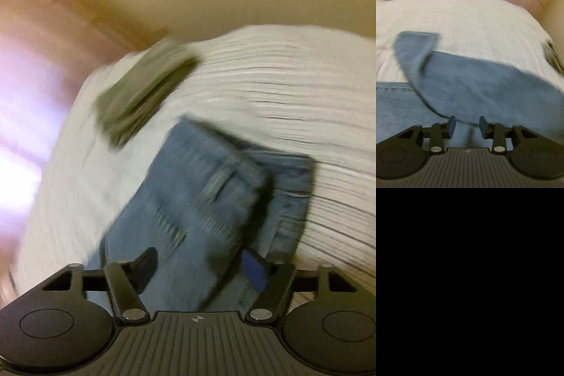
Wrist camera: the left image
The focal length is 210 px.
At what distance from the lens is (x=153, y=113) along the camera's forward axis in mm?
446

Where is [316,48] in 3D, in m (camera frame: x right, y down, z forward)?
(0.180, -0.205, 0.226)

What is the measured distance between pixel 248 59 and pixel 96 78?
88.7 cm

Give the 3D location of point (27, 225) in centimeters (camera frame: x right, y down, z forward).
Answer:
(-97.5, 20.8, 106.1)

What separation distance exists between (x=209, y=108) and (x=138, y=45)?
1857 mm

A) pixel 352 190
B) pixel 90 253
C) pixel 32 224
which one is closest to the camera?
pixel 352 190

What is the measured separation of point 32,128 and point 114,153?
4.627 feet

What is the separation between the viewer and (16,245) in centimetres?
151.5

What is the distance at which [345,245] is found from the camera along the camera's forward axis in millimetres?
136

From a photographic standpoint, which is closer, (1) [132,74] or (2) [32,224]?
(1) [132,74]

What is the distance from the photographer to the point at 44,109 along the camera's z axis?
1378mm

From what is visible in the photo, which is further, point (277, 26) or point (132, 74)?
point (132, 74)

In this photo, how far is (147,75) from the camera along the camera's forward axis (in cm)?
44.7

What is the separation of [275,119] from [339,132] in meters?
0.079

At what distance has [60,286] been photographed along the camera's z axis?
0.074 metres

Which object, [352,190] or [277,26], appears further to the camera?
[277,26]

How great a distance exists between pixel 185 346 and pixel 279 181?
17.4 centimetres

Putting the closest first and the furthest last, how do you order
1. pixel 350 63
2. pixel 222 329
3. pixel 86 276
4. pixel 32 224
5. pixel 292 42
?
pixel 222 329
pixel 86 276
pixel 350 63
pixel 292 42
pixel 32 224

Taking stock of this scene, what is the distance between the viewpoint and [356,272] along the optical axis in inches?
4.87

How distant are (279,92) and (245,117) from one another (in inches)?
2.25

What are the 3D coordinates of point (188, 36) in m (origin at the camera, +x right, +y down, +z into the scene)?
(-0.002, -1.319, 1.574)

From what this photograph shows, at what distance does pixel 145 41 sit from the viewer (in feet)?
5.526

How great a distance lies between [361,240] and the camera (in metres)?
0.127
